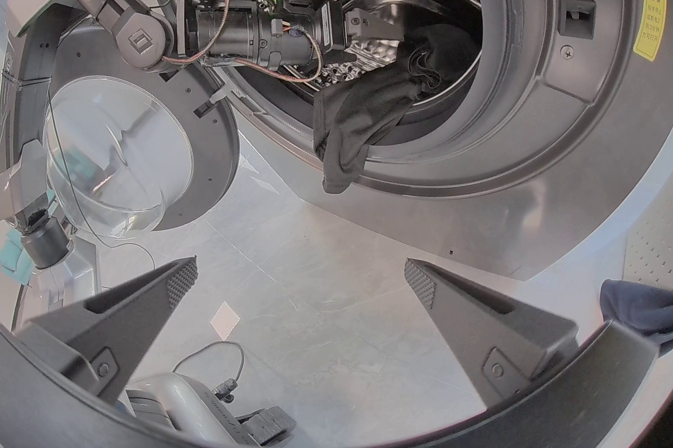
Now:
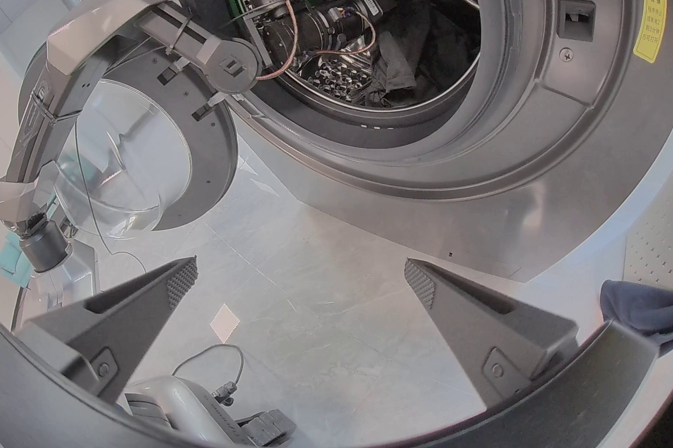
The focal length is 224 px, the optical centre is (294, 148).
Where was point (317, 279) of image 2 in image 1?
[318, 276]
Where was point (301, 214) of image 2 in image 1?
[302, 212]
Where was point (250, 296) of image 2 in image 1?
[250, 293]
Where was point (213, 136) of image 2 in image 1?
[215, 133]
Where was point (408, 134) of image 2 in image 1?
[410, 131]
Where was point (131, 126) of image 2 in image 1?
[133, 123]
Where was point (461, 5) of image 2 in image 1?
[463, 3]
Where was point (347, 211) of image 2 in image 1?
[348, 209]
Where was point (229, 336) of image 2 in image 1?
[229, 334]
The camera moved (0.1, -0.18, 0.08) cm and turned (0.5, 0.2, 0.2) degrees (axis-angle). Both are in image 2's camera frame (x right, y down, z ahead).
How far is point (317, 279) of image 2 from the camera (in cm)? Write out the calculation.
Same point in image 1: (318, 276)
Lens distortion: too large to triangulate
Depth by eye ≈ 48.7 cm
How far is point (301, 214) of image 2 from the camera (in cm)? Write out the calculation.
Same point in image 1: (302, 212)
Lens distortion: small
Without the rotation = (302, 212) rotated by (-0.5, -0.2, -0.2) degrees = (301, 214)
Parallax in x = 301 - 301 = 0 px, too small to triangulate
Depth by eye ≈ 64.2 cm
